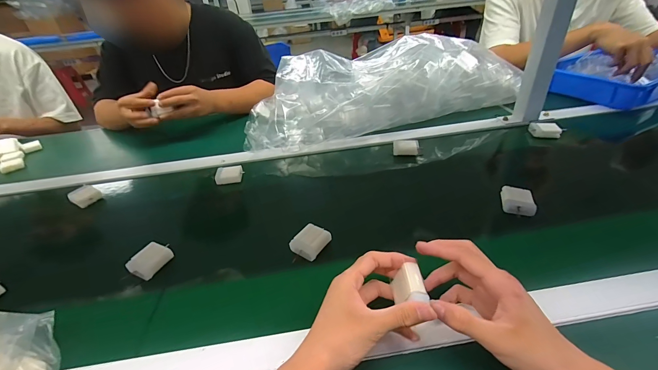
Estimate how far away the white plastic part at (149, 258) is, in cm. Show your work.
Opposite edges: (135, 275), (168, 244)
True size ≈ 6.4 cm
Apparent size = √((168 - 135)² + (275 - 244)²) = 45 px
Focal length ≈ 300 px
Distance = focal length · true size / apparent size = 300 · 6.4 / 45 = 42.7 cm
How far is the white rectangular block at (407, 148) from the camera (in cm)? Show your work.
Opposite edges: (392, 148), (419, 148)
True size ≈ 5.6 cm
Apparent size = 419 - 392 = 27 px
Distance = focal length · true size / apparent size = 300 · 5.6 / 27 = 62.2 cm
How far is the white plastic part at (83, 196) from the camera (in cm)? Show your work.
Opposite edges: (72, 203), (97, 189)
True size ≈ 5.5 cm
Apparent size = √((97 - 72)² + (203 - 189)²) = 29 px
Distance = focal length · true size / apparent size = 300 · 5.5 / 29 = 56.9 cm
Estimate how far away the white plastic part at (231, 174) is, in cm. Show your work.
Opposite edges: (214, 176), (244, 172)
True size ≈ 5.9 cm
Apparent size = √((244 - 214)² + (176 - 172)²) = 30 px
Distance = focal length · true size / apparent size = 300 · 5.9 / 30 = 59.0 cm
